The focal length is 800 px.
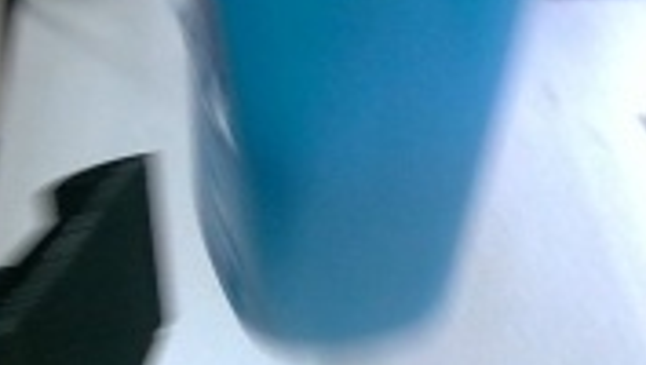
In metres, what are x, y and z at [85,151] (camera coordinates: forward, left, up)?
(0.312, 0.091, 0.012)

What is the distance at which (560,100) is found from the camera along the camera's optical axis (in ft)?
1.085

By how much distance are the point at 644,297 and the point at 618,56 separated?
0.413ft

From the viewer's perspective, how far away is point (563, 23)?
1.185 ft

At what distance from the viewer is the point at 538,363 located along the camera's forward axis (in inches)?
10.09

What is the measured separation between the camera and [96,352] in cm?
8.2

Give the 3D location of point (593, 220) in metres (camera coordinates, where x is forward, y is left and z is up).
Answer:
(0.291, -0.101, -0.014)

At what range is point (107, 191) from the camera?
8.9 cm

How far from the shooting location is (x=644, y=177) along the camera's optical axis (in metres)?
0.304

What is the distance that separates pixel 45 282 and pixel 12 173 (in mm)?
250

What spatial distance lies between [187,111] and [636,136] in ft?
0.604

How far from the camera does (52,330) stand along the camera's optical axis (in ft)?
0.239

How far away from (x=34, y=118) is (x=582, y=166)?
218mm

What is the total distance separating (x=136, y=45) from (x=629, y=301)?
0.746ft

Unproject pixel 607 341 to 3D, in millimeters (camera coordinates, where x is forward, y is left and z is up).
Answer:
(261, -95, -53)

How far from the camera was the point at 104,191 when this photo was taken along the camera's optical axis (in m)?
0.089

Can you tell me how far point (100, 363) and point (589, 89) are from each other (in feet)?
0.964

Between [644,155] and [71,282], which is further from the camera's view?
[644,155]

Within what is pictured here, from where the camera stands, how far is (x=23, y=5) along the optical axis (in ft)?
1.202
